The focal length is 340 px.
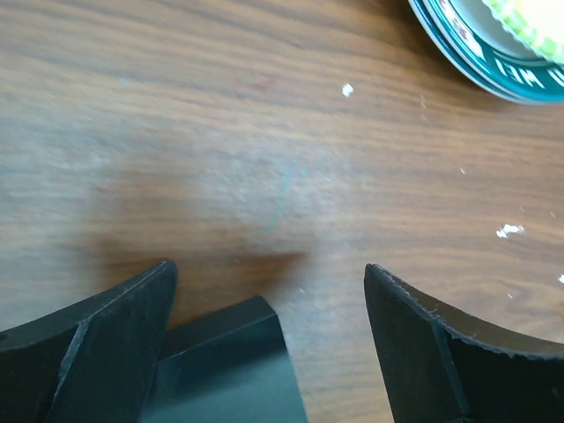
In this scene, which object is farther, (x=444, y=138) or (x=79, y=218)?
(x=444, y=138)

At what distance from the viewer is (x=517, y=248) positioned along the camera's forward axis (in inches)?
8.84

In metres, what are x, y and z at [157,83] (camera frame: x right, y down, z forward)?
(-0.054, -0.055, 0.142)

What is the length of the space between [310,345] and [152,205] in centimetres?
10.5

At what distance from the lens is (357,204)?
0.180 metres

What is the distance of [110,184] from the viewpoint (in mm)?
140

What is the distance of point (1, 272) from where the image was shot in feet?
0.427

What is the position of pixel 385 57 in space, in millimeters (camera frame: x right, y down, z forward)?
(51, -82, 178)

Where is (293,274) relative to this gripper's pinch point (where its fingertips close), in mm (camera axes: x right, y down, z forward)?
(11, 6, 24)

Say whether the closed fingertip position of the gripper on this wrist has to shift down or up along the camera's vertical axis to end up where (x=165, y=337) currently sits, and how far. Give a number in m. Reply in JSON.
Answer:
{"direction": "down", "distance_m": 0.029}

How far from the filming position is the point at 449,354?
0.242 feet

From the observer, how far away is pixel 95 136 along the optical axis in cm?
13.7

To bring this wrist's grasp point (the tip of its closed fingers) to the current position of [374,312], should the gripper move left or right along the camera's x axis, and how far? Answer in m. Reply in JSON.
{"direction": "right", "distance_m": 0.041}

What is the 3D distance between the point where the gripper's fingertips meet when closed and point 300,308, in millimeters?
38

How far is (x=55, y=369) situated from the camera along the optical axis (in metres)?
0.070

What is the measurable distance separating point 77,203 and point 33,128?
0.105 ft

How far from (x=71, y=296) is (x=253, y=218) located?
0.270 feet

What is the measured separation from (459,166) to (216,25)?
152 mm

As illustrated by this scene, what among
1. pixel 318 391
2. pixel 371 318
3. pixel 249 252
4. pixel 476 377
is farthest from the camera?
pixel 318 391

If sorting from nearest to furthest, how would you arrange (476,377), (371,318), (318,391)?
(476,377) < (371,318) < (318,391)

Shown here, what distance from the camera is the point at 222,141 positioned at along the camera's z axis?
15.4cm

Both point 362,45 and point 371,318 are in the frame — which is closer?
point 371,318

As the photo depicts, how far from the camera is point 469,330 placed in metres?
0.079

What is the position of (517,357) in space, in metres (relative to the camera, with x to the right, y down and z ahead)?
(0.036, 0.022, 0.053)

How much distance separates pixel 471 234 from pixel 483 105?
78 millimetres

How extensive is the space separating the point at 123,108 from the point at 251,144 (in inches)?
2.16

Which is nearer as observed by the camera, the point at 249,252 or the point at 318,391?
the point at 249,252
